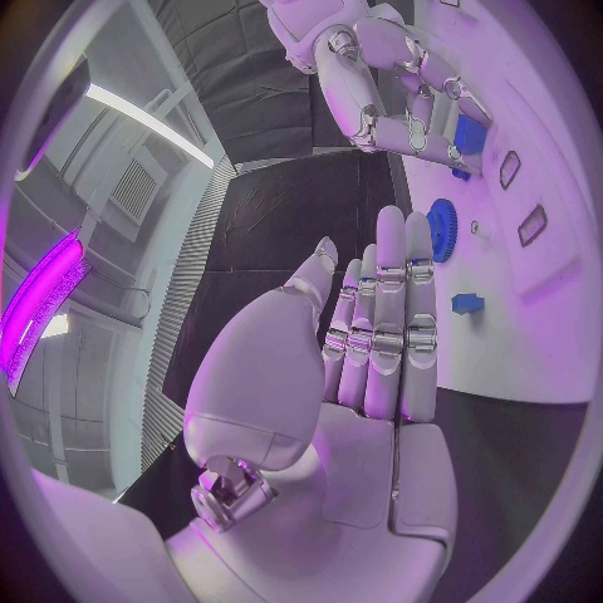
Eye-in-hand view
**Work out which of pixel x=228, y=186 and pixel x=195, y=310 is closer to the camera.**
pixel x=195, y=310

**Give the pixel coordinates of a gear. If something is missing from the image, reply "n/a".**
x=442, y=229

